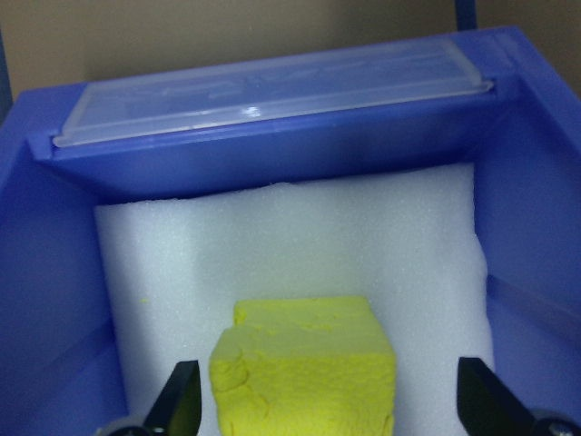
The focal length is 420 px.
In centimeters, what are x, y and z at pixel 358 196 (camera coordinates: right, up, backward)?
(2.9, 1.0, -18.8)

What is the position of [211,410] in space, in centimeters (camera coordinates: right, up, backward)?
(-3.8, -8.9, -19.5)

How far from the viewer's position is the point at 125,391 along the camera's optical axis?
0.199 meters

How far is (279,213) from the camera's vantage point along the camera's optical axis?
189 mm

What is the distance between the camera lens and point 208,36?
211mm

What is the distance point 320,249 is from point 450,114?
0.255 feet

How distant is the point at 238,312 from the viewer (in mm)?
184

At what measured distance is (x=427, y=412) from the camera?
0.644 feet

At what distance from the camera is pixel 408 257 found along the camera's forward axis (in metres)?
0.190

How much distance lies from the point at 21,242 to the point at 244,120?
0.089m

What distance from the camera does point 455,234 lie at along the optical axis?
190 millimetres

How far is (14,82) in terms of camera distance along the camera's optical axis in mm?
215

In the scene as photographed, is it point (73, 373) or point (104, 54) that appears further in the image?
point (104, 54)

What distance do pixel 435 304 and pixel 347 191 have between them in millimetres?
65

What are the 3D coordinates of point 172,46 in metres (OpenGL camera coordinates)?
(-0.062, 0.087, -0.212)

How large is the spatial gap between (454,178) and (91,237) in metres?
0.164

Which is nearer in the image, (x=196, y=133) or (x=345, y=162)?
(x=196, y=133)

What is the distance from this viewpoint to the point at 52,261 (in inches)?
6.32

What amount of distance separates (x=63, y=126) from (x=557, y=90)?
17.8cm

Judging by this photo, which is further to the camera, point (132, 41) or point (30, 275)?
point (132, 41)

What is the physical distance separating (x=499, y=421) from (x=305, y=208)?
0.358 feet
